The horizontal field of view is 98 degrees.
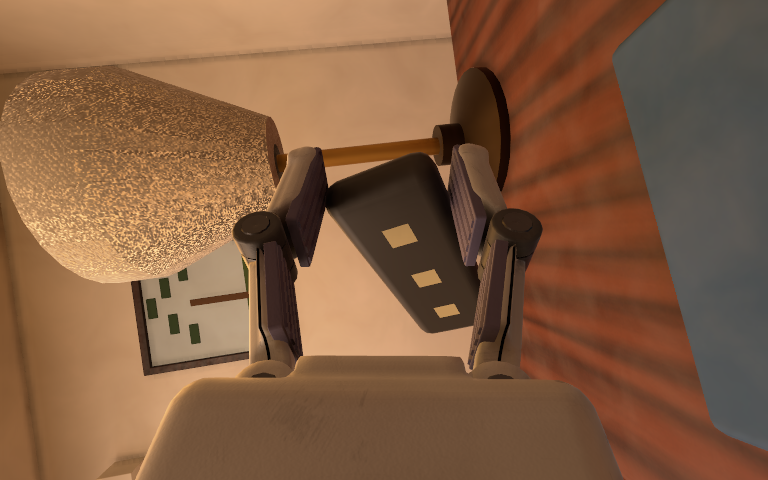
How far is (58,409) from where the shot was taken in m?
1.805

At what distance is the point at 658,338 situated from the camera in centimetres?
22.8

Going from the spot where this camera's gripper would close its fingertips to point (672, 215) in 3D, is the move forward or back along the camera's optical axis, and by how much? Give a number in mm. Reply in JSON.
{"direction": "forward", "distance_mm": 42}

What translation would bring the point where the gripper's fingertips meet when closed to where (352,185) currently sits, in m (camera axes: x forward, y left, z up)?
(0.000, 0.014, 0.001)

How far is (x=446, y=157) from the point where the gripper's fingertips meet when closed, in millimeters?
344

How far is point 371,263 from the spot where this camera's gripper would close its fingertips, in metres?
0.044

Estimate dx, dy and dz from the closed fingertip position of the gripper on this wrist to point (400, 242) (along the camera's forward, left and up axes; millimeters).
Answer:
(16, -6, -22)

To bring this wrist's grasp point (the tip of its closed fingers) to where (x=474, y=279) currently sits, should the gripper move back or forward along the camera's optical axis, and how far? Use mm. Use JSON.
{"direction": "forward", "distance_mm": 40}

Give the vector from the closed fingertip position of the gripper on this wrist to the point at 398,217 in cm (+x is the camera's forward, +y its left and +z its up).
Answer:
(0.5, -0.5, -1.1)

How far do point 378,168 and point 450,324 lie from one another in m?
0.117

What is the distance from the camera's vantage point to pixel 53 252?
33.9 cm

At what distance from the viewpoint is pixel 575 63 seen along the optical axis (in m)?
0.270

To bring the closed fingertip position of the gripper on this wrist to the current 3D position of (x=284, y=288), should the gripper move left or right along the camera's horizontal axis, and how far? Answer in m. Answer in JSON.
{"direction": "left", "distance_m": 0.028}

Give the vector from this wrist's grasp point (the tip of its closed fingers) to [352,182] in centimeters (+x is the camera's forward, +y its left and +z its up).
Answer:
(0.1, 1.4, 0.3)

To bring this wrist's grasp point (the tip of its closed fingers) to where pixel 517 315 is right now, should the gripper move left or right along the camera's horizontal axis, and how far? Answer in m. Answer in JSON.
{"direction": "right", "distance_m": 0.033}

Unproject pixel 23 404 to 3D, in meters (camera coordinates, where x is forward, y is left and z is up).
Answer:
(1.762, 1.891, -0.863)

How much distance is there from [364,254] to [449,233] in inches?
1.61

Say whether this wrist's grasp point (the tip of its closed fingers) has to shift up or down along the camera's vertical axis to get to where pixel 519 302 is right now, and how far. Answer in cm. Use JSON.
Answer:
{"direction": "down", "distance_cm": 3.7}

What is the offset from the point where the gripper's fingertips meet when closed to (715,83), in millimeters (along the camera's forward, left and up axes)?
(14, -145, 49)
